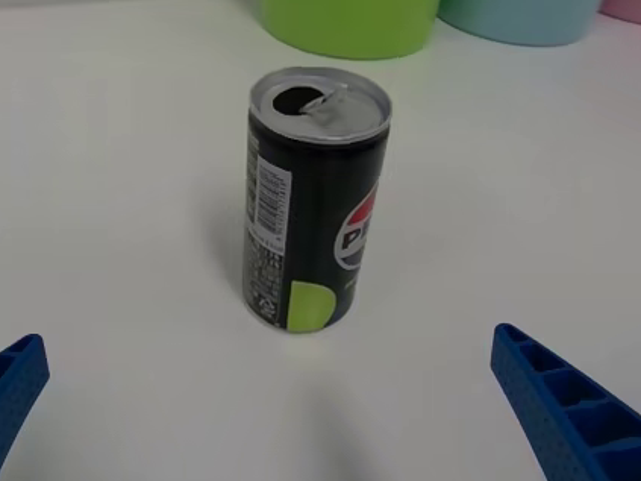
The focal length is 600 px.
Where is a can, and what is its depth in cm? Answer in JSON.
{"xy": [314, 157], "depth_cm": 20.4}
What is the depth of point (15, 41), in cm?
46.2
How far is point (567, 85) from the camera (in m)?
0.458
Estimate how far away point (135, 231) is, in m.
0.306
